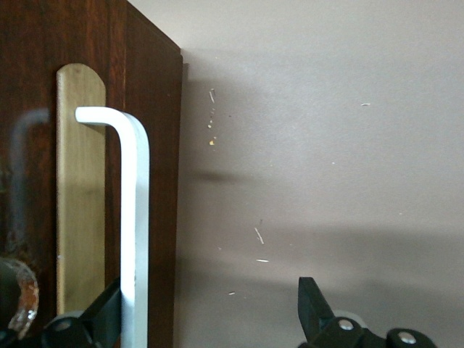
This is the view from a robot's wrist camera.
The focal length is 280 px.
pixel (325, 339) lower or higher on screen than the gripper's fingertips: lower
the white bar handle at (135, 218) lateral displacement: 0.036 m left
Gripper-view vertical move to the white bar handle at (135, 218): up
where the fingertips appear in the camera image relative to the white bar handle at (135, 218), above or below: below
